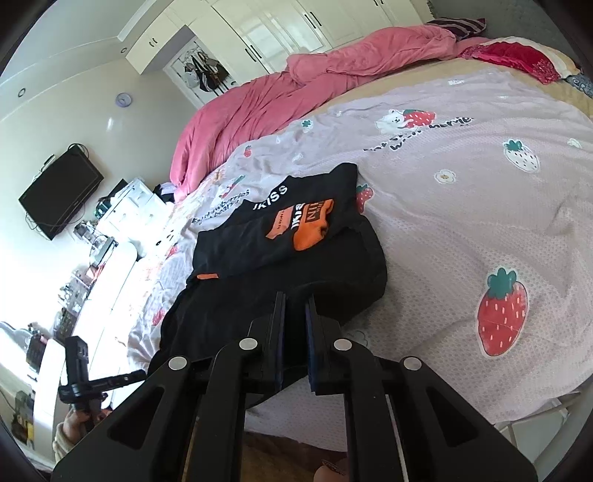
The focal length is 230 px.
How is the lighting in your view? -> The room is brightly lit, with a glare on the left side.
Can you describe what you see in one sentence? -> A black garment with orange and white printing lies on a strawberry-patterned bed in front of my black gripper, with a bunched pink duvet, white cabinets and a wall-mounted screen beyond.
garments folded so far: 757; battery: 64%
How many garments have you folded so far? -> 757 garments
Depth comparison between the T-shirt @ x=259, y=296 and the pink duvet @ x=296, y=92: which is farther? -> The pink duvet.
Measure the straight-line distance from the spot at pixel x=413, y=225 to the T-shirt @ x=259, y=296. Roughly is fine. Say it as you would aloud. -> Twenty-two centimetres.
